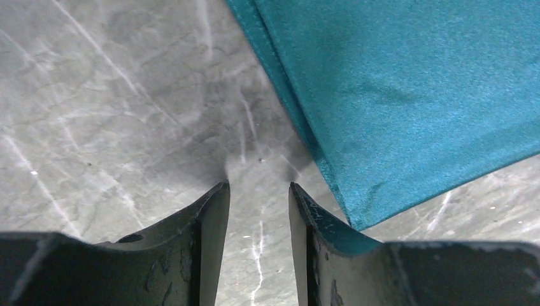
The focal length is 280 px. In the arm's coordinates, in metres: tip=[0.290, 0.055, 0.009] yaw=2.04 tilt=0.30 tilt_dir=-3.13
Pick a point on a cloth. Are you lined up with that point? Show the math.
Cloth: at (404, 76)
Where the gripper would land: (257, 181)
Gap right in the image ≈ 0.068 m
Gap up in the image ≈ 0.059 m
Image right, in the arm's axes = (cos(yaw), sin(yaw)) = (cos(2.04), sin(2.04)) = (-0.452, 0.892)
Image up, in the arm's axes = (-sin(yaw), cos(yaw)) = (-0.892, -0.452)
Move = gap right × image right + gap up × image up = 0.068 × (-0.452, 0.892) + 0.059 × (-0.892, -0.452) = (-0.083, 0.034) m
Target = tip + move = (0.290, 0.055) + (-0.083, 0.034) = (0.207, 0.089) m
Distance to move = √((-0.083)² + 0.034²) = 0.090 m
Lined up (within 0.02 m)? 0.090 ≥ 0.02, so no
